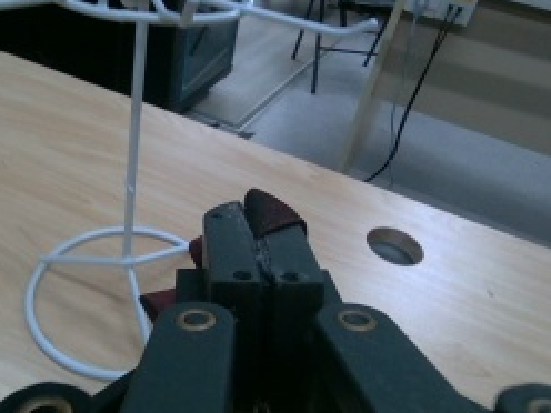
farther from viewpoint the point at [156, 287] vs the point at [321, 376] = point at [156, 287]
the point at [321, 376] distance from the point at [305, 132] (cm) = 187.1
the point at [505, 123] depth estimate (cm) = 139.0
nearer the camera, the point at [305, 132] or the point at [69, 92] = point at [69, 92]
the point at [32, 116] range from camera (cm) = 48.6
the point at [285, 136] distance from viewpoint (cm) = 186.1
